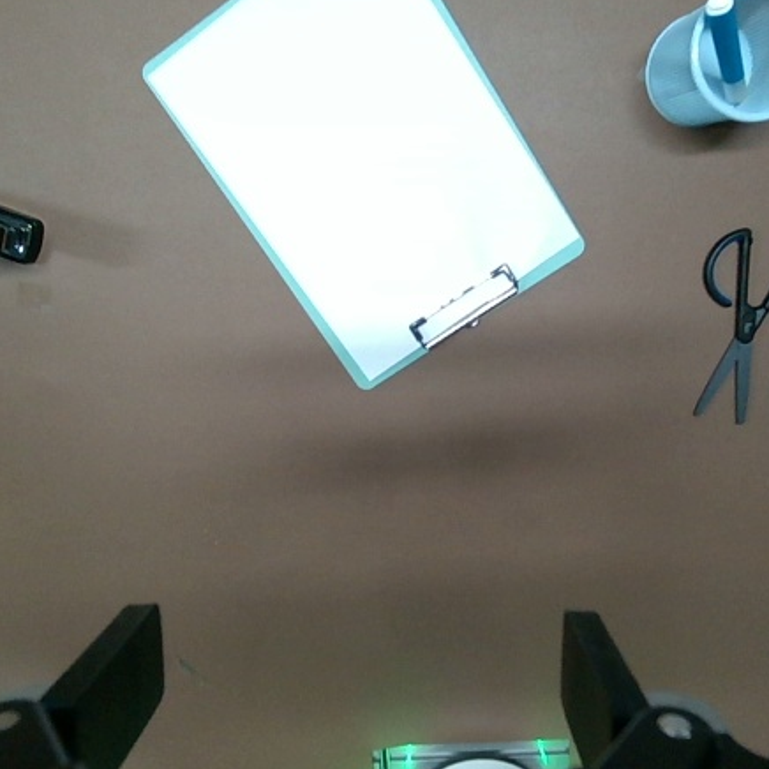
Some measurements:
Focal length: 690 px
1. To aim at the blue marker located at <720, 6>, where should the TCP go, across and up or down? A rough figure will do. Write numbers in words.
right: one hundred ninety-seven millimetres, up: two hundred fifty-three millimetres
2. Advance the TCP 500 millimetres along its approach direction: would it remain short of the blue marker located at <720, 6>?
no
